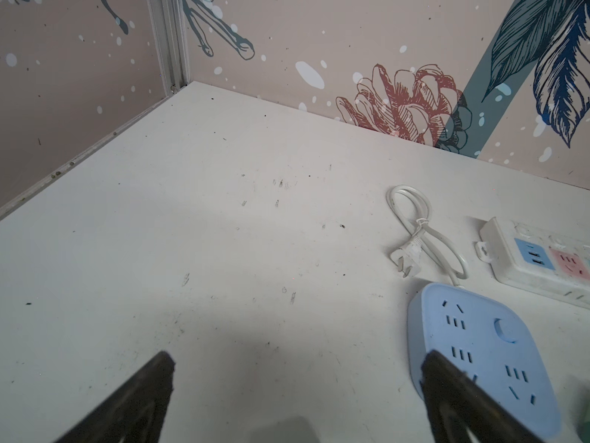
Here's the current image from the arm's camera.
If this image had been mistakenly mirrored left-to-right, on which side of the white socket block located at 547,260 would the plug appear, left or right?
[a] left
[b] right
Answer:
b
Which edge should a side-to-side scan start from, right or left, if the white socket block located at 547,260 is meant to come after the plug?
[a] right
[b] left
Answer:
b
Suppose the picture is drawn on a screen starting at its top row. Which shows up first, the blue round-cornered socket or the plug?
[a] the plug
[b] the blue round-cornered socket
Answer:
a
